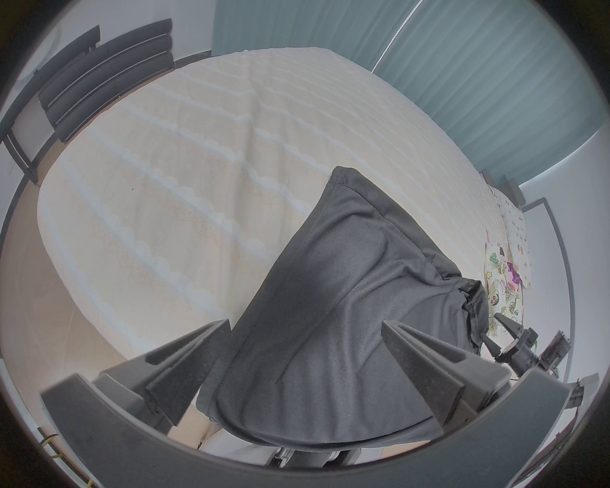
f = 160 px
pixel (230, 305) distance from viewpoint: 14.1 cm
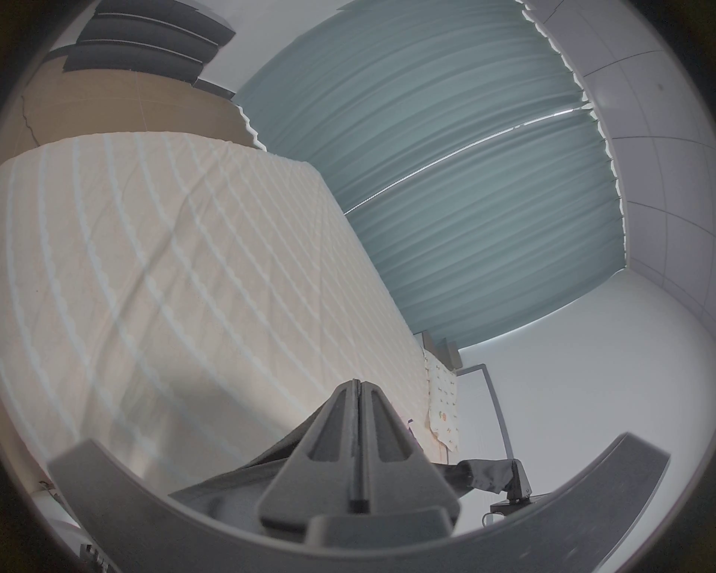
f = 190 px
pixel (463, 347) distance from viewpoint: 179.2 cm
